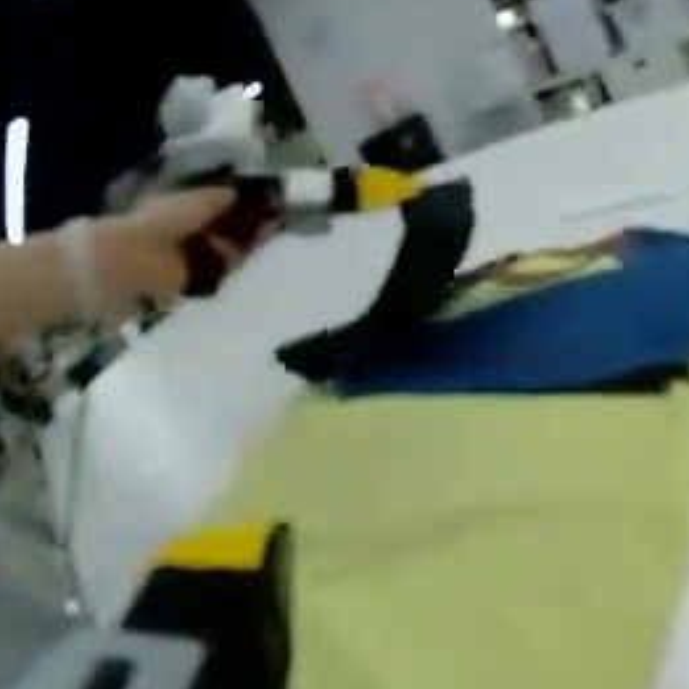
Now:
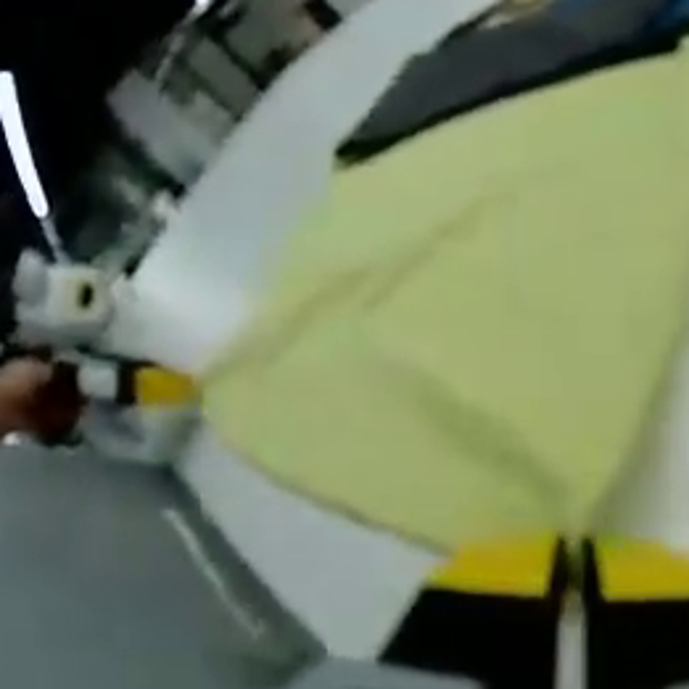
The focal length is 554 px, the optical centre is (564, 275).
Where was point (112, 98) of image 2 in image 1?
[110, 190]
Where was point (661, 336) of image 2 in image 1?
out of view
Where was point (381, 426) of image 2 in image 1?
out of view
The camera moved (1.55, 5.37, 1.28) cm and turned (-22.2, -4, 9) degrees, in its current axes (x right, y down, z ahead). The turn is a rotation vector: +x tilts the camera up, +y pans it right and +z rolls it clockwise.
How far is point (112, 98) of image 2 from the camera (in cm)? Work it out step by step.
In image 1: (110, 190)
Lens distortion: too large to triangulate
Depth by eye ~ 390.2 cm
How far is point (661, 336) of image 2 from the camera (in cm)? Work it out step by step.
In image 1: out of view, so can't triangulate
Depth by eye ~ 15.6 cm
